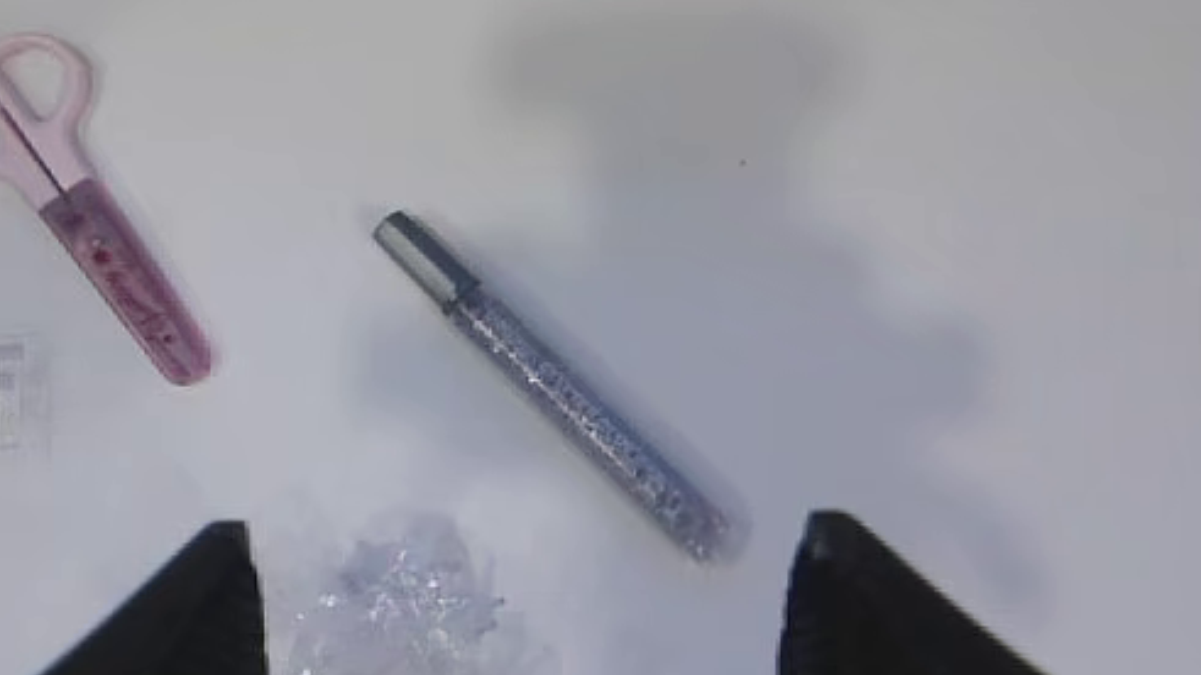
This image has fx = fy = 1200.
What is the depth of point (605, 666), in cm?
31.5
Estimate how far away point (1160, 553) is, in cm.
31.2
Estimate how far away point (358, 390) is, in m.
0.338
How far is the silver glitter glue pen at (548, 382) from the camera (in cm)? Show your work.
Real span ≈ 13.2 cm
Endpoints: (378, 223), (731, 554)
Span in pixels = √((731 - 378)² + (554 - 223)²) = 484 px
Distance from the camera = focal length × real span / span in pixels = 1200 × 13.2 / 484 = 32.7 cm
